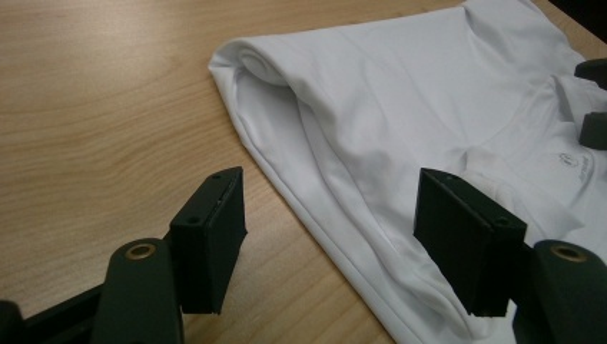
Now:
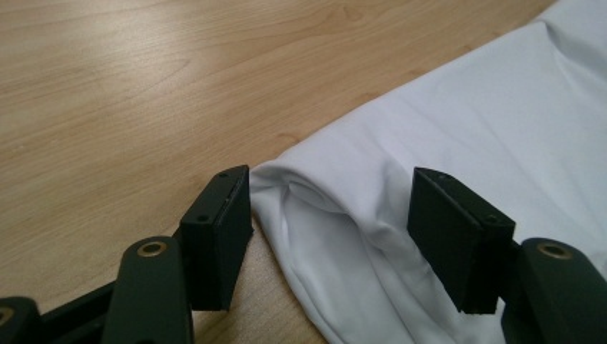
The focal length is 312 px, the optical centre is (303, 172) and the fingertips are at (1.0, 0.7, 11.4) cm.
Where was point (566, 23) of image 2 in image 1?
[476, 8]
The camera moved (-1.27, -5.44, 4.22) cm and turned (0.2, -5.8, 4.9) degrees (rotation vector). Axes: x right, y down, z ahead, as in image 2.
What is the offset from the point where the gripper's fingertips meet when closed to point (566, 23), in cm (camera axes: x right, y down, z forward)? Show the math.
In image 1: (476, 8)
Lens distortion: small
With the camera's turn undone = (476, 8) rotated by (-0.2, 5.8, -4.9) degrees = (503, -17)
Shift in x = 503 - 566 = -63 px
Pixels from centre = 503 - 303 = 200 px
Depth = (focal length · move right - pixels from centre · move ahead) / shift = (312 · (-1.27) - 200 · 4.22) / (-63) = (-396.24 - 844) / (-63) = -1240.24 / (-63) = 19.7 cm
Right of the camera ≈ 16.8 cm
Down from the camera ≈ -9.5 cm
From the fingertips = (right, down, depth) - fingertips = (16.8, -9.5, 19.7) - (1.0, 0.7, 11.4) = (15.8, -10.2, 8.3) cm
If I closed now, would that point be between the fingertips? no
